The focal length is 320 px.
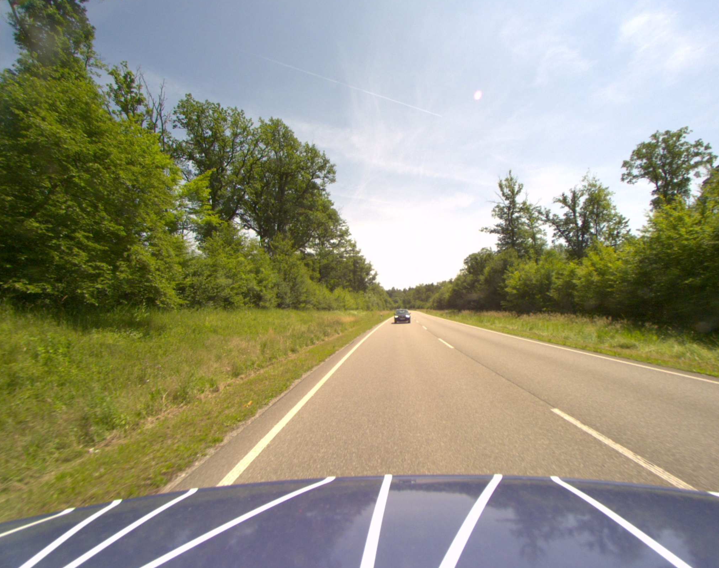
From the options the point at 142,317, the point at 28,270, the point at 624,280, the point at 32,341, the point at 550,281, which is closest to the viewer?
the point at 32,341

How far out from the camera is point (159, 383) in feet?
24.6

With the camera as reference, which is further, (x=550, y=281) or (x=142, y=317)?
(x=550, y=281)

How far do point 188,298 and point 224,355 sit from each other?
6.53m

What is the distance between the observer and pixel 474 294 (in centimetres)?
5430

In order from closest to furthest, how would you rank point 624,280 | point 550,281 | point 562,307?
point 624,280 < point 562,307 < point 550,281

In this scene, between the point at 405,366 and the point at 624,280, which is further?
the point at 624,280

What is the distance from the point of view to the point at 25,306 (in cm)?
1000

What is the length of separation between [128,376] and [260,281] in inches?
624

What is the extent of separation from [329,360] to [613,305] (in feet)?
64.4

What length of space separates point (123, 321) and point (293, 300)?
1756 cm

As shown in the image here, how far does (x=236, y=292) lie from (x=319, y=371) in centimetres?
1209

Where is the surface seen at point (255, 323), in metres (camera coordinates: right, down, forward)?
(-5.25, 2.05, 17.05)

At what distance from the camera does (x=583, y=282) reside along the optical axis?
2472 centimetres

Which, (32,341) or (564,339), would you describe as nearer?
(32,341)

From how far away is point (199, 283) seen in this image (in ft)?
52.8

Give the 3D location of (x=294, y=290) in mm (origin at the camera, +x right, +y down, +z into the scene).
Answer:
(-5409, 635, 28479)

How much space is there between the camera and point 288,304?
26521mm

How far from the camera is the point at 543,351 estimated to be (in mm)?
11134

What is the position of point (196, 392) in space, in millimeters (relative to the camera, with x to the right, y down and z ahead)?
(-3376, 2290, 6961)

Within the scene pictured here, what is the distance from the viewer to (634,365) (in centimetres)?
815

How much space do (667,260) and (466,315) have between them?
2485 cm

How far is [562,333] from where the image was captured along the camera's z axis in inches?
675
